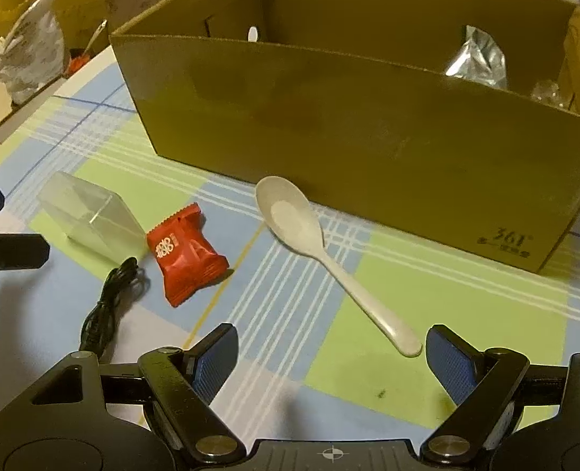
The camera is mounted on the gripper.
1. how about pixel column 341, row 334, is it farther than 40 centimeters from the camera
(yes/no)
No
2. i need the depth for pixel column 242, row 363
22.7 centimeters
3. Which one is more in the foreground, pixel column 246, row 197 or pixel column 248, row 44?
Pixel column 248, row 44
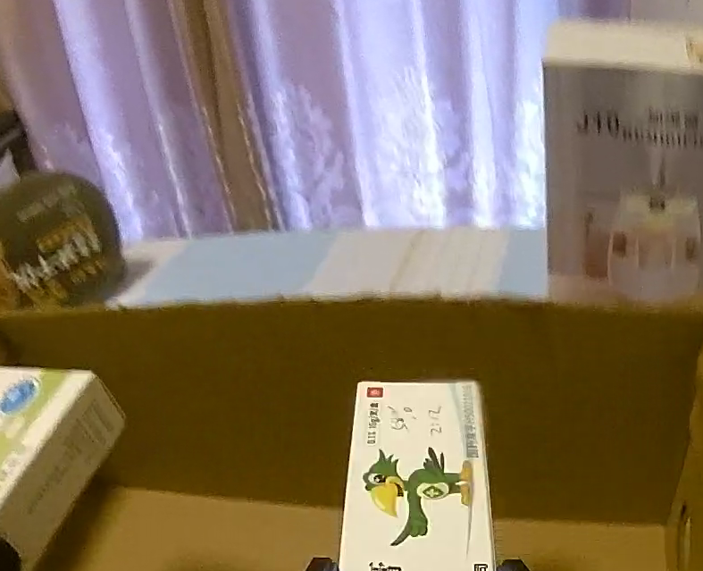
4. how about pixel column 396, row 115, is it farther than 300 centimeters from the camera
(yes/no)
No
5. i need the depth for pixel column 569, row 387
24.7 centimeters
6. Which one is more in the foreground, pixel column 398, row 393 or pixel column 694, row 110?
Pixel column 398, row 393
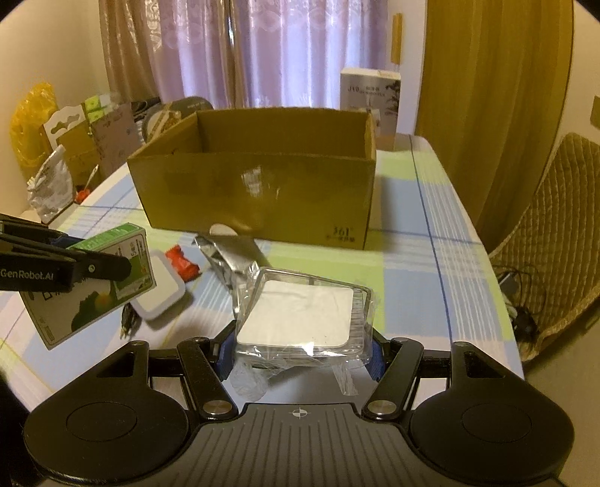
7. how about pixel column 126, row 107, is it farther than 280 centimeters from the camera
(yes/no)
No
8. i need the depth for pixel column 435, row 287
31.6 centimeters
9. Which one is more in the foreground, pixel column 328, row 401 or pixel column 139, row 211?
Pixel column 328, row 401
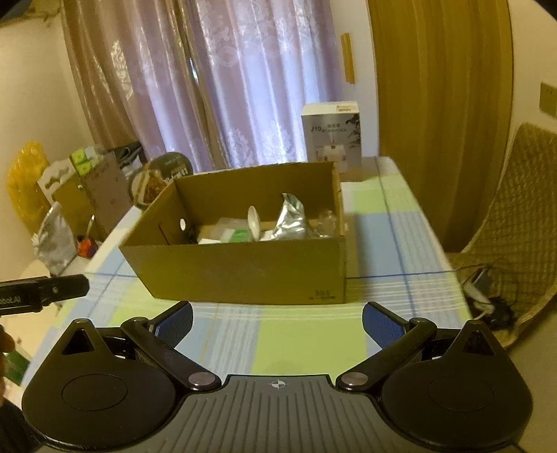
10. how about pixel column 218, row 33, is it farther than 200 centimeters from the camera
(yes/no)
No
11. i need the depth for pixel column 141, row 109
144.4 centimeters
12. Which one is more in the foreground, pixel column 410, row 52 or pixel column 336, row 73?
Pixel column 410, row 52
